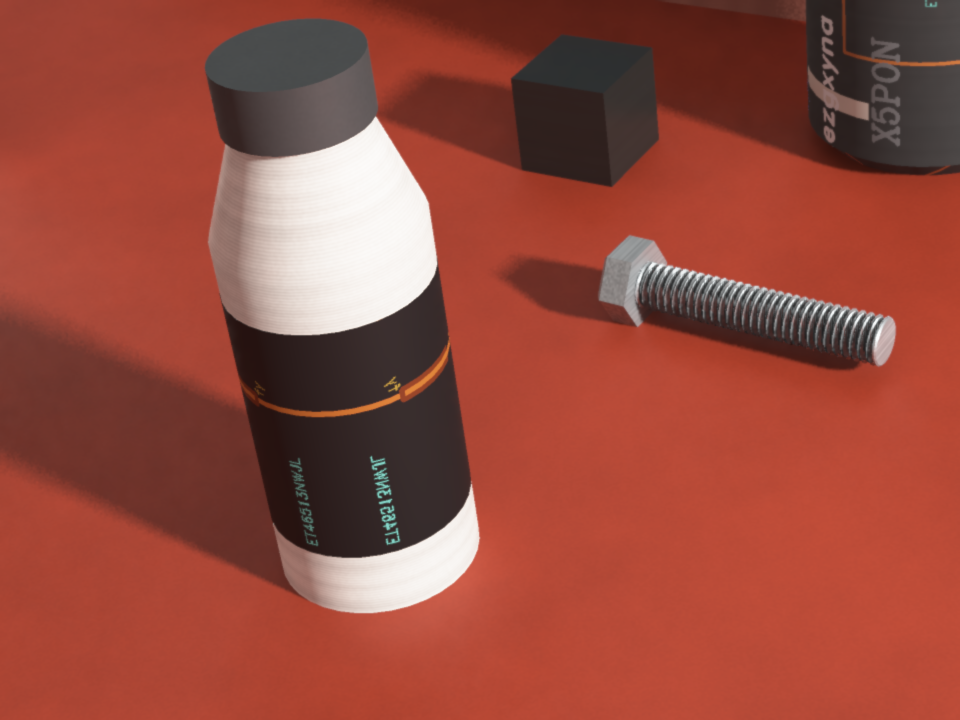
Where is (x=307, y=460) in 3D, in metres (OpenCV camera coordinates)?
(-0.034, 0.020, 0.380)

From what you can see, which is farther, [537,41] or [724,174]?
[537,41]

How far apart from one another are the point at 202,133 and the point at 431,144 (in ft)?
0.24

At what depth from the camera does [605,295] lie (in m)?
0.47

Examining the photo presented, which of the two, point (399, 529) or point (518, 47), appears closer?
point (399, 529)

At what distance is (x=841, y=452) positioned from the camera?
1.399 feet

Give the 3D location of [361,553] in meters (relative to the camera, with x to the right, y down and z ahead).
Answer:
(-0.024, 0.039, 0.392)

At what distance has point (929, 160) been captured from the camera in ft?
1.68

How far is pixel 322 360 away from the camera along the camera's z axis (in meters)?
0.36

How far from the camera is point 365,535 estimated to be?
38.9 cm

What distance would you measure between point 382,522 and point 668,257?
0.476ft

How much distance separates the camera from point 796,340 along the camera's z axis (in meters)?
0.45

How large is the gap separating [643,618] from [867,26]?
0.611 feet

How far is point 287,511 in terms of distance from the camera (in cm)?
39.4

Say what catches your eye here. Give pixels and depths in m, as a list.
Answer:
- cube [586,109]: 0.525 m

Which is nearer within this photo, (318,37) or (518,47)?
(318,37)

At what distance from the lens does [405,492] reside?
1.268 ft

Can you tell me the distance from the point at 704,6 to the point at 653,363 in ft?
0.66
